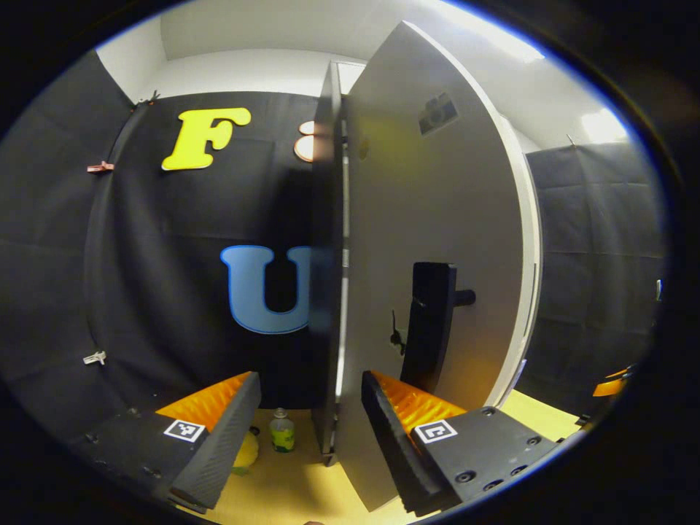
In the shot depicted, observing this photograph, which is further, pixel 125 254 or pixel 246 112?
pixel 246 112

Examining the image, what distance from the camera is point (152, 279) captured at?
499mm

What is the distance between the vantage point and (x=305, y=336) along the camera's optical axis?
2.134ft

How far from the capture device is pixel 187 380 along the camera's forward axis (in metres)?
0.52

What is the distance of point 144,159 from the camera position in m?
0.47

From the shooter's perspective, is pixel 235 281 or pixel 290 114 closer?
pixel 235 281

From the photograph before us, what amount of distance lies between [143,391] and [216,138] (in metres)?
1.04

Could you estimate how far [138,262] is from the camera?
47.8 cm

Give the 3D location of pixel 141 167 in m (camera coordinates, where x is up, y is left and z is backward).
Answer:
(0.373, 0.670, -0.474)

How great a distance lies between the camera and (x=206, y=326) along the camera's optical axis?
21.99 inches

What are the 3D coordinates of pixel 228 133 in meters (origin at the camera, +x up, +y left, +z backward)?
(0.515, 0.394, -0.603)

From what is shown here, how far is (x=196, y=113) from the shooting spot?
55.0 cm

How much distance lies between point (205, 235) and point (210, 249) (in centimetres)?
4.9

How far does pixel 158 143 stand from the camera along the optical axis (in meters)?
0.50

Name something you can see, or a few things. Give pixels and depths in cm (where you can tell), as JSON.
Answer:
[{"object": "yellow table", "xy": [298, 488]}, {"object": "black bar handle", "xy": [430, 320]}, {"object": "small green-labelled bottle", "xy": [282, 430], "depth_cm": 38.5}]

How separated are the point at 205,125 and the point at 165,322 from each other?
0.78m

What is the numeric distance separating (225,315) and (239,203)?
1.240ft
